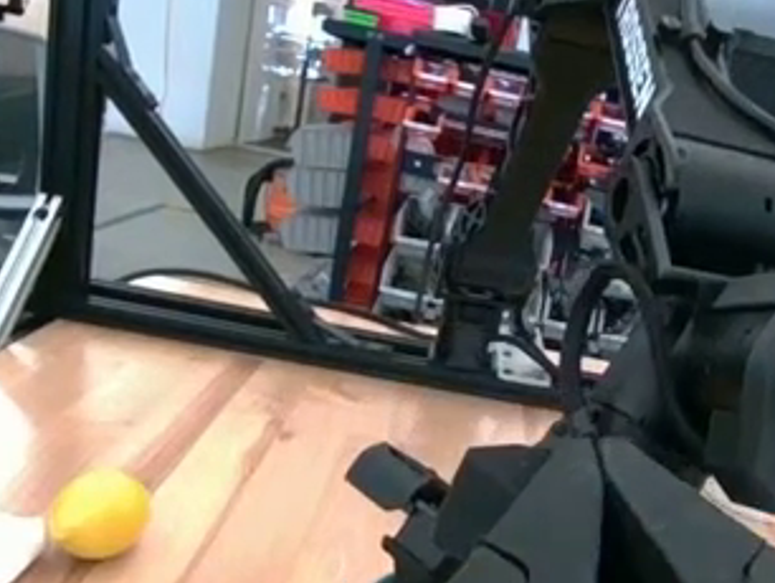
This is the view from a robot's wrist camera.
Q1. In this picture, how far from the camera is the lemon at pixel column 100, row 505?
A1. From where the picture was taken, the lemon at pixel column 100, row 505 is about 0.376 m away.

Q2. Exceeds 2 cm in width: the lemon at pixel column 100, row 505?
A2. Yep

